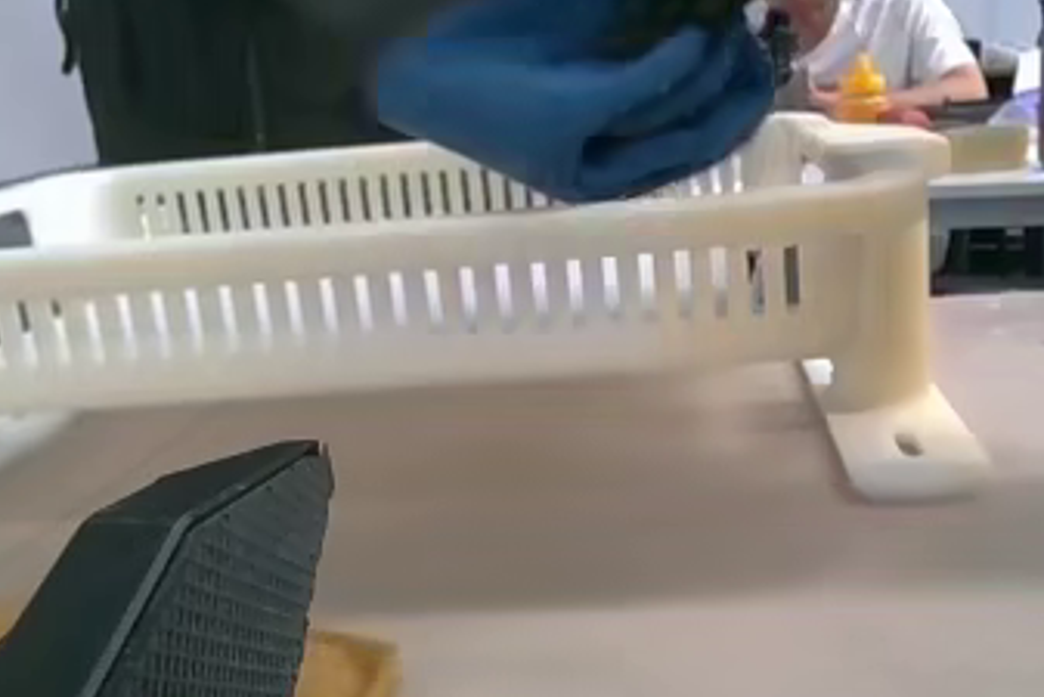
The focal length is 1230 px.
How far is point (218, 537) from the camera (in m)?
0.08
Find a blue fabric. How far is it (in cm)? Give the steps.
Position in the image: (512, 88)
Opposite edges: (443, 15), (741, 144)
Size in the image = sqrt((741 - 443)^2 + (144 - 15)^2) = 325 px
Physical size ≈ 9.3 cm
Depth = focal length * physical size / size in the image = 1230 * 9.3 / 325 = 35.2 cm
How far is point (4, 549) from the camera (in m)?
0.38
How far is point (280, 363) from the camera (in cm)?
32.4
